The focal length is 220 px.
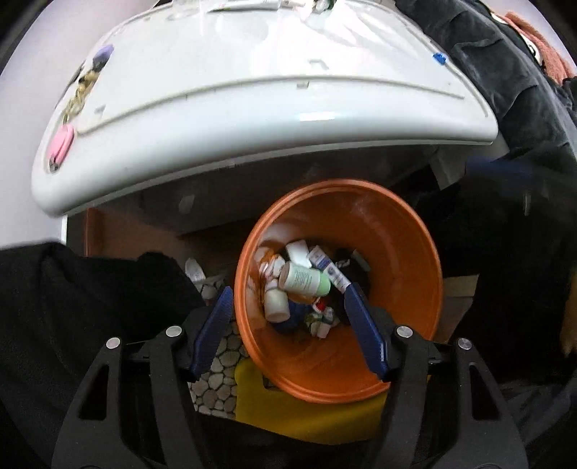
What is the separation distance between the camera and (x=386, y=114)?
0.162 metres

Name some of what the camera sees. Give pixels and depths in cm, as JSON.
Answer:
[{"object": "glossy worktop", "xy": [252, 119], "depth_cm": 14.2}]

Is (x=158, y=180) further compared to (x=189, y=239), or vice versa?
(x=189, y=239)

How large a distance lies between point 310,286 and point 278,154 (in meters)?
0.251

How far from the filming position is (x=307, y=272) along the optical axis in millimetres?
361

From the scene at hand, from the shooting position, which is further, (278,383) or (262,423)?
(262,423)

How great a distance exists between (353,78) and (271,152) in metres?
0.121

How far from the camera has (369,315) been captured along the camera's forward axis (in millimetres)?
87

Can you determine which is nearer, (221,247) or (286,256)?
(286,256)

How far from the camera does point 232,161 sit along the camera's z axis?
148 millimetres

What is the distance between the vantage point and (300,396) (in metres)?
0.172

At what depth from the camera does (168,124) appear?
135 millimetres

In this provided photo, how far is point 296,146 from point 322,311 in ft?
1.080

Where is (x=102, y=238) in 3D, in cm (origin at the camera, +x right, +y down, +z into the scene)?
(-52.3, 1.1, 45.6)

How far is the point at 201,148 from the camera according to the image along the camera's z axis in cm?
13.4

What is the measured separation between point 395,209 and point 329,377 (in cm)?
22.1

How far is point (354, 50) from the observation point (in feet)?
0.628

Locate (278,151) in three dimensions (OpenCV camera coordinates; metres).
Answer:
(-0.008, -0.060, 0.153)
